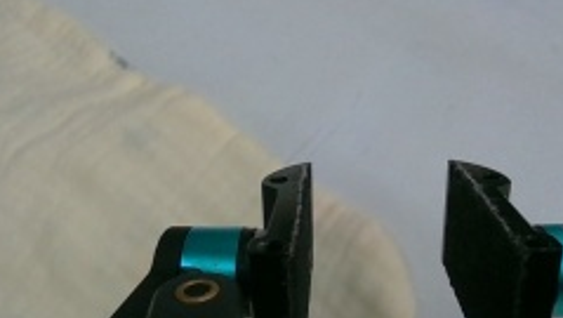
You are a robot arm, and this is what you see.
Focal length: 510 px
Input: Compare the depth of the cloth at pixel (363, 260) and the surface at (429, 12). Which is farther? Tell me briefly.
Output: Probably the surface at (429, 12).
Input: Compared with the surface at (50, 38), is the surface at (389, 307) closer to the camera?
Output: yes
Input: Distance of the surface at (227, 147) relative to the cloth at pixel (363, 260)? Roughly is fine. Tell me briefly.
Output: Around 7 cm, point to point.
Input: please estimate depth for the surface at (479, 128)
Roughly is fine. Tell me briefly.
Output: Somewhere near 19 cm.
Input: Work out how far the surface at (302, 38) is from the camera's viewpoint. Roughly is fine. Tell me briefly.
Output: Roughly 23 cm.
